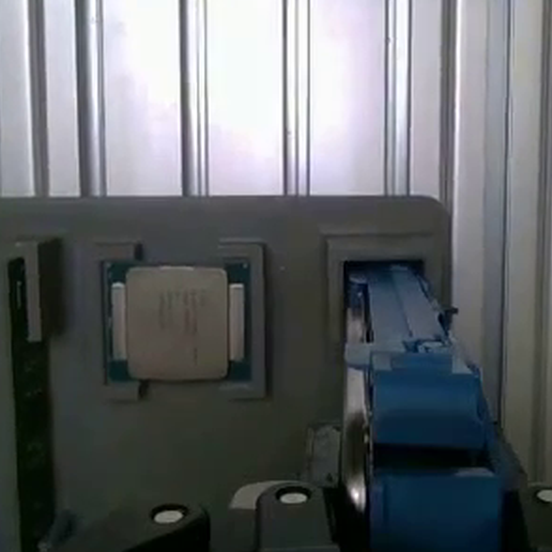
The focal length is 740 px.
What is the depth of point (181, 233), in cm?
27.7
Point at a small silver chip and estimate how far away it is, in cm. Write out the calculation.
Location: (179, 331)
Opposite edges: (177, 267), (177, 380)
Apparent size = 380 - 267 = 113 px
True size: about 4.2 cm
Distance from the camera = focal length * true size / apparent size = 740 * 4.2 / 113 = 27.5 cm
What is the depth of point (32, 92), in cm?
27.9
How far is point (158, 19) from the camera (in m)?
0.279
